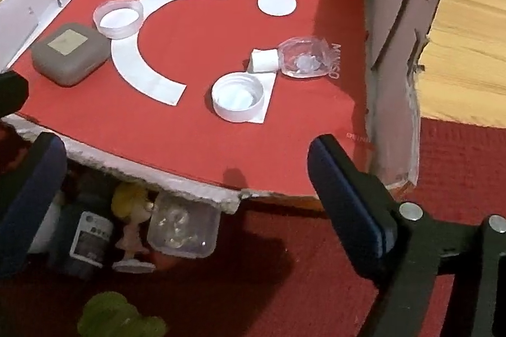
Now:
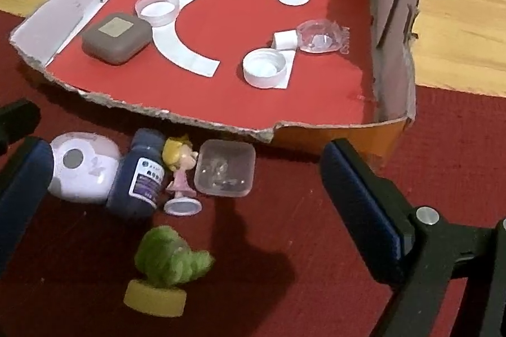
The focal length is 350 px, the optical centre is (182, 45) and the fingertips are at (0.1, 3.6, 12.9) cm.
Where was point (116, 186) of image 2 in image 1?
[57, 241]
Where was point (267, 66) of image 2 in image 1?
[242, 94]
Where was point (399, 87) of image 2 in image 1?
[400, 135]
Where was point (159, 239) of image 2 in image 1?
[105, 308]
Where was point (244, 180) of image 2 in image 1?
[206, 240]
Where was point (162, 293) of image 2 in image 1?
out of view
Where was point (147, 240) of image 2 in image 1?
[92, 306]
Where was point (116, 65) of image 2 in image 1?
[67, 87]
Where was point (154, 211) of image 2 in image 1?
[100, 271]
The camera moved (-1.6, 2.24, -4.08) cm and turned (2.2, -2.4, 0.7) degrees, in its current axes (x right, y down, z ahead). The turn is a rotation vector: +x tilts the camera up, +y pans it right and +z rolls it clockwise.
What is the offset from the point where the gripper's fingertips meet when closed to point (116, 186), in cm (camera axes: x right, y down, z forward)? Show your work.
Match in image 1: (57, 241)
Lens distortion: too large to triangulate
Depth ≈ 17.9 cm
Right of the camera ≈ -3.6 cm
Down from the camera ≈ 7.8 cm
Offset = (right, down, depth) - fingertips = (-3.6, 7.8, 17.9) - (0.1, 3.6, 12.9) = (-3.7, 4.2, 5.0) cm
Is that point where the fingertips would close? no
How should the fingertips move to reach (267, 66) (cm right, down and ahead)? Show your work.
Match in image 1: (242, 94)
Lens distortion: small
With the camera's turn undone = (242, 94) rotated by (-2.2, 2.4, -0.7) degrees = (258, 107)
Parallax in y = 107 - 66 = 41 px
Pixels from centre = 107 - 45 = 62 px
Depth = (focal length × move down - pixels from centre × move ahead) / parallax = (350 × 2.24 - 62 × (-4.08)) / 41 = (784 - (-252.96)) / 41 = 1036.96 / 41 = 25.3 cm
Right of the camera ≈ 6.3 cm
Down from the camera ≈ 1.6 cm
Offset = (right, down, depth) - fingertips = (6.3, 1.6, 25.3) - (0.1, 3.6, 12.9) = (6.2, -2.0, 12.4) cm
Is that point where the fingertips would close? no
